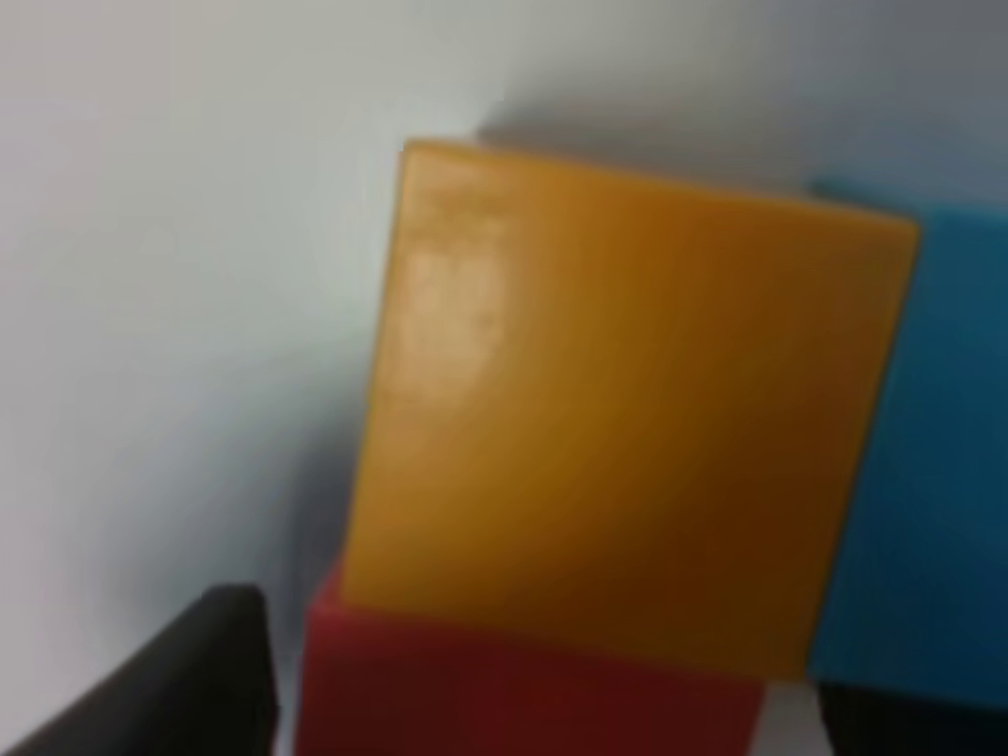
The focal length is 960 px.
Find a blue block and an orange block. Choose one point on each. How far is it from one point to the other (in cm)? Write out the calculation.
Blue block: at (931, 473), depth ≈ 8.2 cm
Orange block: at (622, 410), depth ≈ 8.1 cm
Difference in the image plane ≈ 2.7 cm
Depth difference = 8.2 - 8.1 = 0.1 cm
Total distance = √(difference in the image plane² + depth difference²) = √(2.7² + 0.1²) = 2.7 cm
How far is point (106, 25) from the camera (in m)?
0.116
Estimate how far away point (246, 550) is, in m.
0.131
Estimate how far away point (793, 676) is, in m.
0.087
